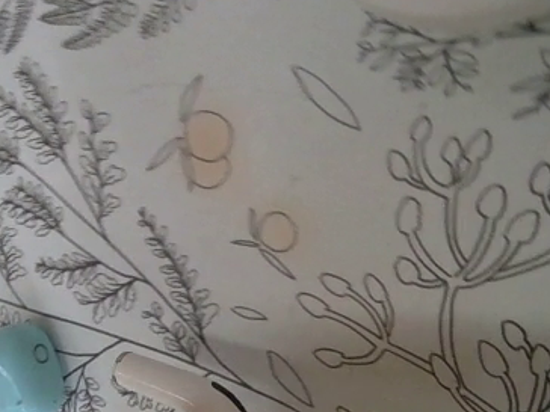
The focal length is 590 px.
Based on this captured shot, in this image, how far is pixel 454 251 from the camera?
8.8 cm

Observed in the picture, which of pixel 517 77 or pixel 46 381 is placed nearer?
pixel 517 77

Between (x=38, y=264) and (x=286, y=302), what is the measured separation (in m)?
0.057

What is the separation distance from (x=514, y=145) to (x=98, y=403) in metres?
0.093

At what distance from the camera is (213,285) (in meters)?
0.105

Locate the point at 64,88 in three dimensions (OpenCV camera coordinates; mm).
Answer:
(-41, -23, 113)

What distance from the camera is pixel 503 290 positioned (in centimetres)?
8.6

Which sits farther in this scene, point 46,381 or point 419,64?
point 46,381

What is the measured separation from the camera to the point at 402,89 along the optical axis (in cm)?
8.8

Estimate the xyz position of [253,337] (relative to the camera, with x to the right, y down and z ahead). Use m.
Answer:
(-0.004, 0.023, 0.103)

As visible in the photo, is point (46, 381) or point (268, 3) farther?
point (46, 381)

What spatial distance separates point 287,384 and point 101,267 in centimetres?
4.3

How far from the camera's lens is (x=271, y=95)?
9.6cm

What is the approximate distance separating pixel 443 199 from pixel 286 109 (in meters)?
0.028

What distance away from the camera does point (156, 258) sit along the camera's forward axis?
0.359 ft

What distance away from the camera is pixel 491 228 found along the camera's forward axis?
0.086m

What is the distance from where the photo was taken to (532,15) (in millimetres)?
81

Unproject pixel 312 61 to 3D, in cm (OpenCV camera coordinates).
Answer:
(0.5, -2.2, 9.3)

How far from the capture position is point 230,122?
0.100m
